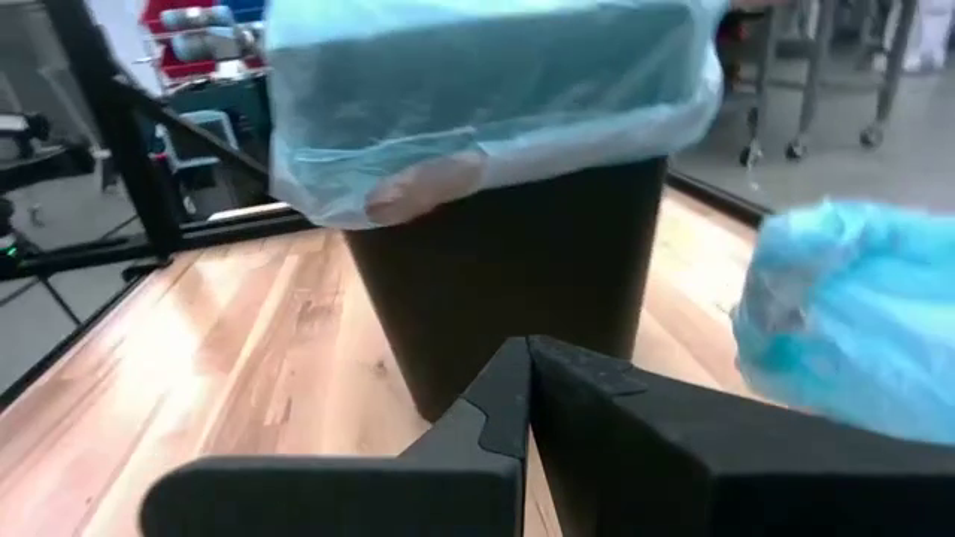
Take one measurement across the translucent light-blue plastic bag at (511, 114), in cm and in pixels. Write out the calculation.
Actual span ≈ 20.1 cm
Opposite edges: (273, 114), (714, 114)
Span in the image = 714 − 273 = 441 px
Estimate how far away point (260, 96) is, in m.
2.288
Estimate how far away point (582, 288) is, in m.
0.252
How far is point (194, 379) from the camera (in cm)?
40.2
